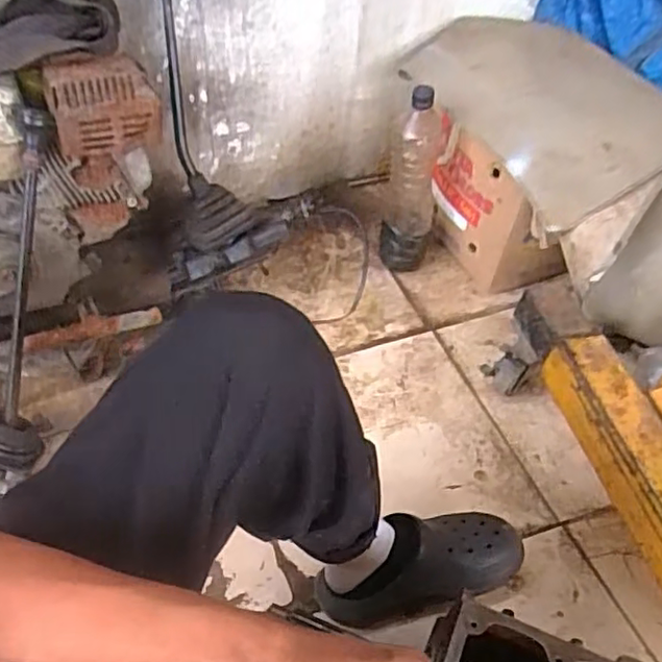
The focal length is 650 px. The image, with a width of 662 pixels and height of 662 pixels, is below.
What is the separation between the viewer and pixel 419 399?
1066 millimetres

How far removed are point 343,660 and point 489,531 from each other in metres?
0.540

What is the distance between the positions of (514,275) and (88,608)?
3.432 ft

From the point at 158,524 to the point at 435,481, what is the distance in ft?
1.946

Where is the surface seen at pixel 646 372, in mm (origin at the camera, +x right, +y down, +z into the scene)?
(498, 86, 1095)

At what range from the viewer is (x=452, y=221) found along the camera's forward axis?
1260 millimetres

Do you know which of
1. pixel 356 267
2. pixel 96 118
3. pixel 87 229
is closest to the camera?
pixel 96 118

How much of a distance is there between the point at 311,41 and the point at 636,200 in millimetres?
586

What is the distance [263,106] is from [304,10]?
15.7 centimetres

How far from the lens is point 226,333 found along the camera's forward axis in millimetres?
451

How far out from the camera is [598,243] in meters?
1.030

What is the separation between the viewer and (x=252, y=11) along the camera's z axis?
1.145m

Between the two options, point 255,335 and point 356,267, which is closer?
point 255,335

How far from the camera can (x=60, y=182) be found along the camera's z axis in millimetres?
935

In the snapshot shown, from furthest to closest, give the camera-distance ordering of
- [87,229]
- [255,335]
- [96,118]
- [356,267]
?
1. [356,267]
2. [87,229]
3. [96,118]
4. [255,335]

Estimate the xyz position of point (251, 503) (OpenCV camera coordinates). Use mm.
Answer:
(-66, 143, 502)

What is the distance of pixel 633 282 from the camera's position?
110.6 cm

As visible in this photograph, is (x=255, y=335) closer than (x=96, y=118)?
Yes

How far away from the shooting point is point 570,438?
1.043m

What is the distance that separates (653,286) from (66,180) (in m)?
0.902

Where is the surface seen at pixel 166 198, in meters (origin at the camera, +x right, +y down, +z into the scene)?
(-0.308, -0.219, 1.242)

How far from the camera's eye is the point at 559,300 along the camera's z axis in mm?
1016
